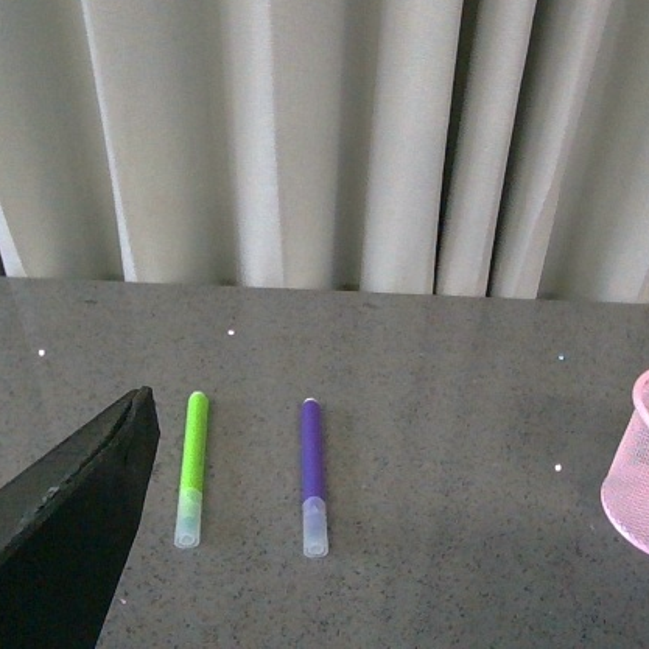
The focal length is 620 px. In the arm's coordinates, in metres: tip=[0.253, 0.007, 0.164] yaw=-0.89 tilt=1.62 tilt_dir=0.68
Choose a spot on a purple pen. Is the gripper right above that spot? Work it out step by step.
Purple pen: at (312, 466)
Where the gripper would land: below the picture
Offset right in the picture ≈ -0.025 m
Offset up in the picture ≈ 0.252 m
Picture right, in the arm's axes = (cos(yaw), sin(yaw)) = (cos(-0.89), sin(-0.89)) = (0.629, -0.777)
Picture up, in the arm's axes = (-sin(yaw), cos(yaw)) = (0.777, 0.629)
Move = offset right · picture right + offset up · picture up = -0.025 · (0.629, -0.777) + 0.252 · (0.777, 0.629) = (0.180, 0.178) m
Goal = tip + move = (0.253, 0.007) + (0.180, 0.178) = (0.433, 0.185) m
Distance to move = √(0.180² + 0.178²) = 0.253 m
Lined up (within 0.02 m)? 0.253 ≥ 0.02, so no
